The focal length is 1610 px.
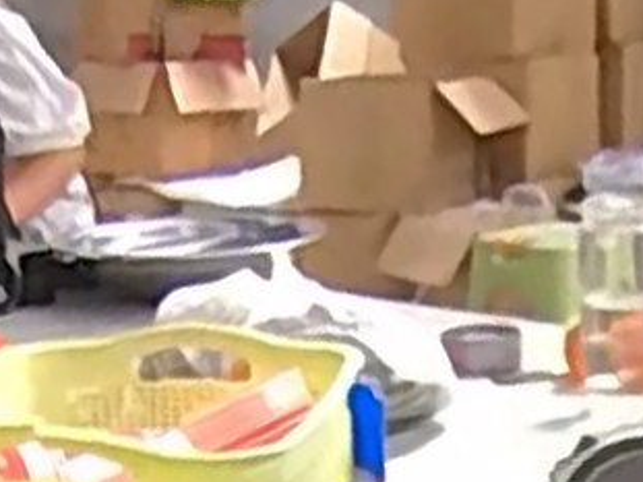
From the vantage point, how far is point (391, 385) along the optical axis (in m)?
1.054

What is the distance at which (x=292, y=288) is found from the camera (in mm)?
1084

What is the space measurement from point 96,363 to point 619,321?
404 mm

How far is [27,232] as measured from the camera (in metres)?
2.052

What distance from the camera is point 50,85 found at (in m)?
2.295

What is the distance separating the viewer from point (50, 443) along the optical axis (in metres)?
0.769

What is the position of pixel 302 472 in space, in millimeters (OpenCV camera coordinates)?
(-9, 112, 788)

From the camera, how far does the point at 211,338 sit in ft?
3.330

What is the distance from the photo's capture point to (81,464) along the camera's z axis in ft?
2.524

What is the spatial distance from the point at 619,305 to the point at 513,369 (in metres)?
0.127

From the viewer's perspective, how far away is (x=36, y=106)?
226.4 cm

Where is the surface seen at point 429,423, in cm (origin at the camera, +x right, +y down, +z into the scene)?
(7.1, 12.2, 110.3)

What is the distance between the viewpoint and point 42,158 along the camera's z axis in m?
2.282

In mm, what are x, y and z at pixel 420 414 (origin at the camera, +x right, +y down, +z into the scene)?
(65, 116, 1091)

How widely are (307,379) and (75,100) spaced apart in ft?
5.004

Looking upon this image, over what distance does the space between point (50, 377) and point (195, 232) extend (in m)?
0.763
